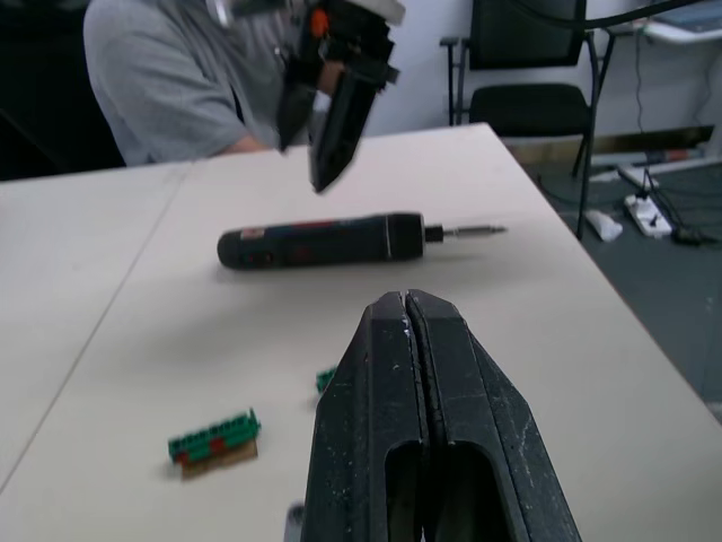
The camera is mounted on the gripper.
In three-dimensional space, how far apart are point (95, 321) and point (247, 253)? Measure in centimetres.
13.0 cm
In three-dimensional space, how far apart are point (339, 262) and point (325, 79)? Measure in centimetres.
14.0 cm
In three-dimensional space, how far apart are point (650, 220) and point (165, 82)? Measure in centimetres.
138.7 cm
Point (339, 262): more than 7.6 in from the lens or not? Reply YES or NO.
YES
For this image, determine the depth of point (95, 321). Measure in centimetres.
34.5 cm
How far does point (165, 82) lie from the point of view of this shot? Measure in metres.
0.744 m
